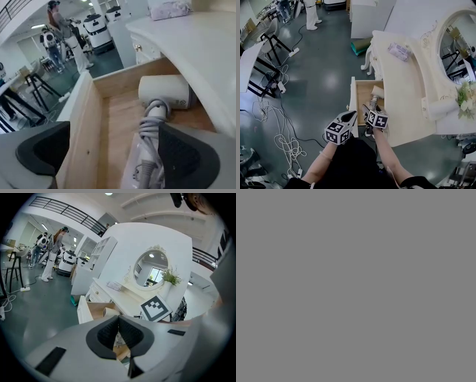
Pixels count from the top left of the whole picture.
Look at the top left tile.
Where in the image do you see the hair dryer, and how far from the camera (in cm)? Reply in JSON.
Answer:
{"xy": [163, 92], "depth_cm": 18.9}

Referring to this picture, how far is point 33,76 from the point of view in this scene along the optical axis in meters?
1.275

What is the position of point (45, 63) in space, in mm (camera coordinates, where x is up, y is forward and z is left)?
(1117, 3373, 2926)

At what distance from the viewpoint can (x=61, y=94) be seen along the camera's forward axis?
6.264 ft

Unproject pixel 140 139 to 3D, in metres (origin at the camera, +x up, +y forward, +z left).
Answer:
(-0.091, 0.198, -0.045)

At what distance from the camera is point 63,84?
2.232 m

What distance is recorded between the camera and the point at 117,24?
3.648 feet

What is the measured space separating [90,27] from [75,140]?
2.803 m

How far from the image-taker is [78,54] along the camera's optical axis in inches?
78.04

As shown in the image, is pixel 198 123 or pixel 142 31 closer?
pixel 198 123

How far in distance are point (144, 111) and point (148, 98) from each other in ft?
0.174

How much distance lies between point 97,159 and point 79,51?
2.219 meters

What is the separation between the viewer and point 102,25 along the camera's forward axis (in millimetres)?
2264

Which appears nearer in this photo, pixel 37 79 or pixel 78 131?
pixel 78 131

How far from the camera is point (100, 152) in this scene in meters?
0.212

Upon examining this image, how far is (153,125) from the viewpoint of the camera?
0.164 metres

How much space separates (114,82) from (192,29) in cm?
24.6

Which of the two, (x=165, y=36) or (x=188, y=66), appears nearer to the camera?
(x=188, y=66)
